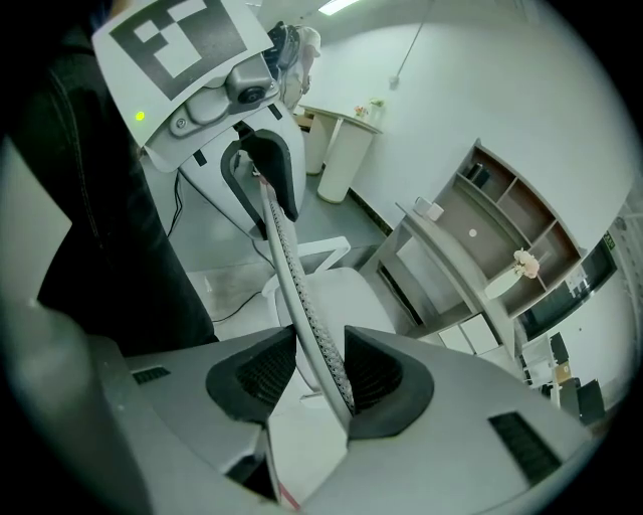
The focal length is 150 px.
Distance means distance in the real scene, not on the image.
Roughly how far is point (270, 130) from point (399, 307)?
56.53 inches

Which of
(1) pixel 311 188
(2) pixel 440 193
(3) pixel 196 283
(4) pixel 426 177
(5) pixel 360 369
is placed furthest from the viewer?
(1) pixel 311 188

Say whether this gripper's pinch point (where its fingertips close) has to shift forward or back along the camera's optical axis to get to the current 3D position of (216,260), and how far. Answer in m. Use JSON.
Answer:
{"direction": "forward", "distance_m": 0.569}

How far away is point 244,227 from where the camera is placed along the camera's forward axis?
0.401 feet

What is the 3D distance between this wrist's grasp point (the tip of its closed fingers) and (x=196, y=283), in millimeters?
855

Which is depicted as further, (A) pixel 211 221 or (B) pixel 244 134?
(A) pixel 211 221

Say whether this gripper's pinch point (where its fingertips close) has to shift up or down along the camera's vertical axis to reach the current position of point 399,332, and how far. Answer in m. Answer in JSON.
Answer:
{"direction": "down", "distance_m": 0.555}

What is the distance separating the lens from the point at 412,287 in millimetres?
992

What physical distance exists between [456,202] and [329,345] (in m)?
1.213

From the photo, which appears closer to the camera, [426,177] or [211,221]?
[211,221]

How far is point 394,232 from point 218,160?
0.936 metres

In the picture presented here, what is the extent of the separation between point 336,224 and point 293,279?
1.128 metres

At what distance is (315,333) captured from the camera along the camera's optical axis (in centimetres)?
9.2

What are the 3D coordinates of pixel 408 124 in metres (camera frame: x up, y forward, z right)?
(1.081, 0.918, 0.709)

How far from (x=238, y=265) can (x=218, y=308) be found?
321 millimetres

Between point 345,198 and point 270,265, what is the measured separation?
3.735 feet

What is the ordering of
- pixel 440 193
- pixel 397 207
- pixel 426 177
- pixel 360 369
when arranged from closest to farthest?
pixel 360 369
pixel 440 193
pixel 426 177
pixel 397 207

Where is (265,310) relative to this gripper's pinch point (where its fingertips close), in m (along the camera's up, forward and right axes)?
(-0.277, 0.738, -0.332)

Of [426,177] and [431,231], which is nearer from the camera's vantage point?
[431,231]

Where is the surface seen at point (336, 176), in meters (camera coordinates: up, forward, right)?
(0.688, 1.240, 0.119)

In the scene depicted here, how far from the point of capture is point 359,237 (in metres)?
1.181

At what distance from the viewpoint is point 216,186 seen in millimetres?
95

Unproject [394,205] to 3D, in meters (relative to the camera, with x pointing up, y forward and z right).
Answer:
(0.432, 1.223, 0.629)

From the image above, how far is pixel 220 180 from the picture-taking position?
0.094 meters

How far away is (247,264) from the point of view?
71.9 centimetres

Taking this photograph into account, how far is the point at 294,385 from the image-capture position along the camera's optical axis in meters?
0.640

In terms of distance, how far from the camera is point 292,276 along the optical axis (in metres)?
0.111
